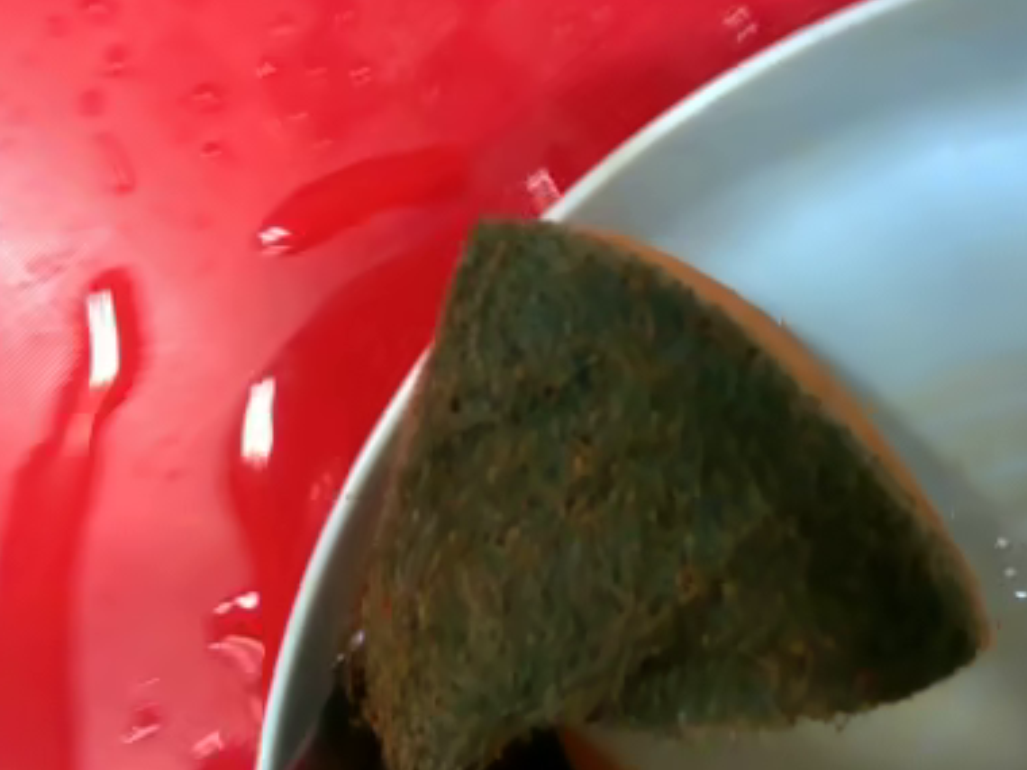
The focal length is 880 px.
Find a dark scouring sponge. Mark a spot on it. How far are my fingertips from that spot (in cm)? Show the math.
Where the fingertips would meet: pixel (427, 694), depth ≈ 9.5 cm
Dark scouring sponge: pixel (666, 560), depth ≈ 7.9 cm
Forward = object depth − fingertip depth = 7.9 − 9.5 = -1.6 cm
Right of the fingertips ≈ 2.2 cm
Down from the fingertips ≈ -1.8 cm
Distance = √(forward² + right² + down²) = √((-1.6)² + 2.2² + (-1.8)²) = 3.3 cm
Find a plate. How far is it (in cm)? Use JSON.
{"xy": [979, 179], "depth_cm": 9.1}
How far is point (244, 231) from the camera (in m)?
0.105
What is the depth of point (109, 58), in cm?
10.6
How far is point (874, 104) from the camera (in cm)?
8.9
